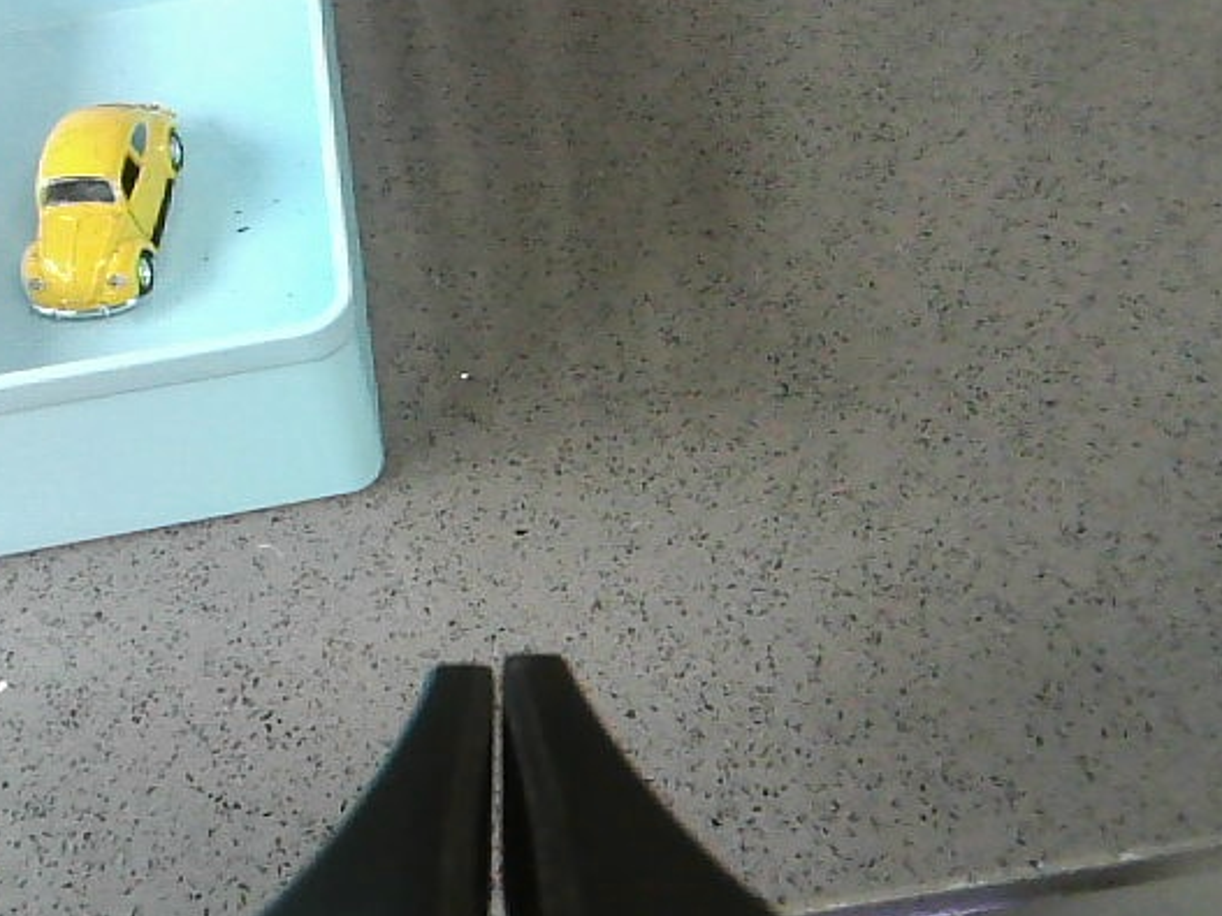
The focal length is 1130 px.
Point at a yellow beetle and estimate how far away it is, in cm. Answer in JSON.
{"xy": [114, 156], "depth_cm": 44.9}
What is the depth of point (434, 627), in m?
0.375
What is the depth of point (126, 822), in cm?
35.1
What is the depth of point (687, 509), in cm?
39.0
